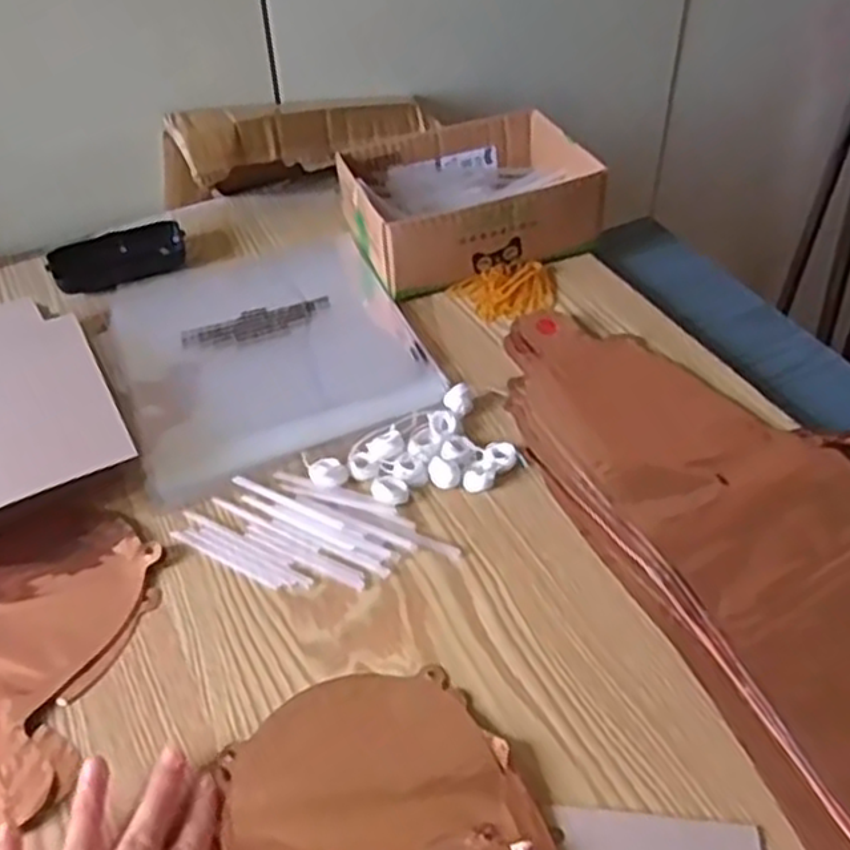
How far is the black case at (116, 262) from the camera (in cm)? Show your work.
Endpoints: (52, 278), (185, 239)
Physical span ≈ 11.6 cm
Apparent span = √((185 − 52)² + (278 − 239)²) = 139 px
Focal length ≈ 890 px
Distance from the camera = focal length × physical span ÷ apparent span = 890 × 11.6 ÷ 139 = 74.3 cm
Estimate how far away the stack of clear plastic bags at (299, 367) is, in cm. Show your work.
Endpoints: (126, 409), (395, 303)
Physical span ≈ 21.1 cm
Apparent span = √((395 − 126)² + (409 − 303)²) = 289 px
Distance from the camera = focal length × physical span ÷ apparent span = 890 × 21.1 ÷ 289 = 65.0 cm
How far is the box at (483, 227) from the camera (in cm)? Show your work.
Endpoints: (349, 229), (606, 172)
Physical span ≈ 21.1 cm
Apparent span = √((606 − 349)² + (229 − 172)²) = 263 px
Distance from the camera = focal length × physical span ÷ apparent span = 890 × 21.1 ÷ 263 = 71.4 cm
